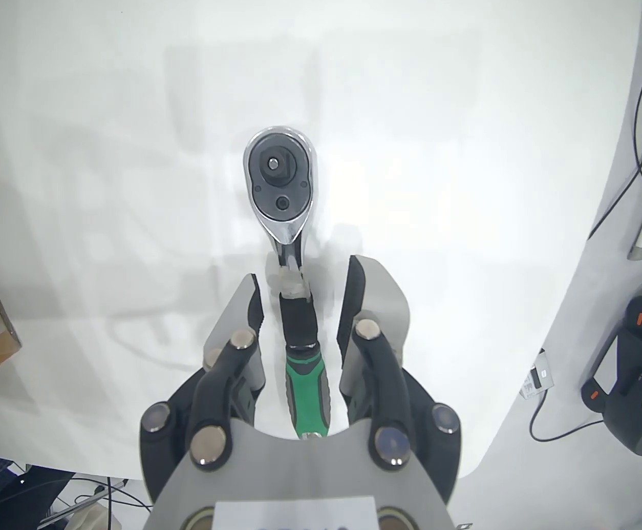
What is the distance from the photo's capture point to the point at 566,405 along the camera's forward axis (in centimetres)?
91.0

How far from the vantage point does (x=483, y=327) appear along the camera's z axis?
0.168 metres

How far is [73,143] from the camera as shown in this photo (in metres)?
0.112

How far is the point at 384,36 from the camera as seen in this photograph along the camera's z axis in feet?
0.328

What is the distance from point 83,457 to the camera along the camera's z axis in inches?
8.66

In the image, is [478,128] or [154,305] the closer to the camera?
[478,128]

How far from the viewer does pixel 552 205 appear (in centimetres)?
13.5

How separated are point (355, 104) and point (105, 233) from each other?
0.150 meters

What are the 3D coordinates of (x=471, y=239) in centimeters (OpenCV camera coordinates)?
(8.5, -1.4, 14.1)

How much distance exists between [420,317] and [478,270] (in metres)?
0.045

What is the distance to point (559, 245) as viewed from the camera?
0.145 metres

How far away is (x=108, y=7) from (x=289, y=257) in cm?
13.7

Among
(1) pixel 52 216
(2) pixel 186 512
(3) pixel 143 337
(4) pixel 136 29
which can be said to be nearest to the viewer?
(2) pixel 186 512

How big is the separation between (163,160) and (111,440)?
25.4 centimetres

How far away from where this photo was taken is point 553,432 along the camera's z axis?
94.2 centimetres

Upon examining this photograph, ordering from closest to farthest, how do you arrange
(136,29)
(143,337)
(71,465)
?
(136,29) → (143,337) → (71,465)

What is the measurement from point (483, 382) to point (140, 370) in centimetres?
25.7

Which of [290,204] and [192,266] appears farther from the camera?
[192,266]

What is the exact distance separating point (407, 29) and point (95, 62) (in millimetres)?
140

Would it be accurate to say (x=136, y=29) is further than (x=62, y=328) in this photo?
No

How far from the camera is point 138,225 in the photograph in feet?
0.430

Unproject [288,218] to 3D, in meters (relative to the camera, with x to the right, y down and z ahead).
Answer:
(-0.015, -0.020, 0.110)

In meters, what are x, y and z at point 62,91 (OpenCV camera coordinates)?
(-0.123, -0.083, 0.102)
